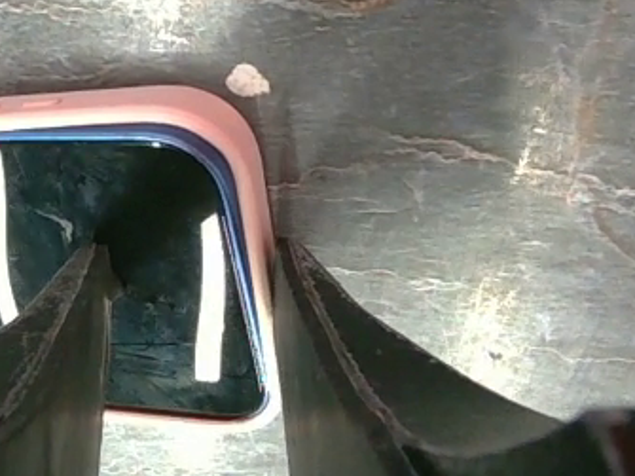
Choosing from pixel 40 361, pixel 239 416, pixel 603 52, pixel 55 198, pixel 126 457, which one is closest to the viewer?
pixel 40 361

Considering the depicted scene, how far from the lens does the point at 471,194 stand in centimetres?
14.3

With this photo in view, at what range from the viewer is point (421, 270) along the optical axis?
155mm

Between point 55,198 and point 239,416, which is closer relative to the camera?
point 55,198

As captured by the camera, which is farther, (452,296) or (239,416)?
(239,416)

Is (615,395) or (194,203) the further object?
(615,395)

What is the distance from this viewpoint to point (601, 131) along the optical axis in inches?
5.21

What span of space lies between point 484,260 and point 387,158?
0.088 feet

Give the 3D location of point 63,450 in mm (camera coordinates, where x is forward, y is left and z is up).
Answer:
(78, 24, -20)

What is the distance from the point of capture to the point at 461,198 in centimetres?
14.4

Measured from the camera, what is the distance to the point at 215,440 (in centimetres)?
19.5

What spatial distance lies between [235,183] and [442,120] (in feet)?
0.116

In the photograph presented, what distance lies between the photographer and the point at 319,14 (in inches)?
5.00

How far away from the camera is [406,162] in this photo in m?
0.141

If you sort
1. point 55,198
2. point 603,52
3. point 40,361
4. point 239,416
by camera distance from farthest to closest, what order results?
point 239,416
point 55,198
point 603,52
point 40,361

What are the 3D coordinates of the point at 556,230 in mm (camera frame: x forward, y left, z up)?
(145, -40, 2)

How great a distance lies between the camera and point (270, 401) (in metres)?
0.174

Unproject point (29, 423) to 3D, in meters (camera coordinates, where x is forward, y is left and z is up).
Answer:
(0.071, 0.026, -0.016)

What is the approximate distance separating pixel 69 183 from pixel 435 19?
69 mm

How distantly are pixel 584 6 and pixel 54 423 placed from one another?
0.093 meters

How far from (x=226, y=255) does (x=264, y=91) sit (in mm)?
31

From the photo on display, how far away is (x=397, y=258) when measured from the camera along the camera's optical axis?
0.505 feet
